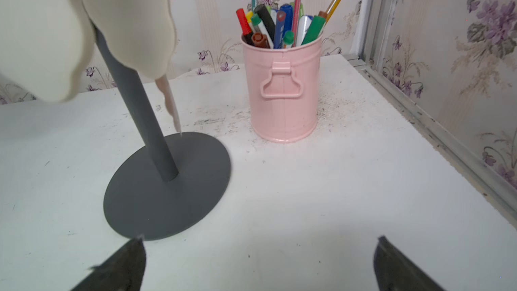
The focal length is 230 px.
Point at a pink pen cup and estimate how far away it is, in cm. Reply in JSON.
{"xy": [281, 70], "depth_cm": 23.0}
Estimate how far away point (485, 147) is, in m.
0.30
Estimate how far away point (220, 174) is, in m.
0.26
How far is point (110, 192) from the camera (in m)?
0.26
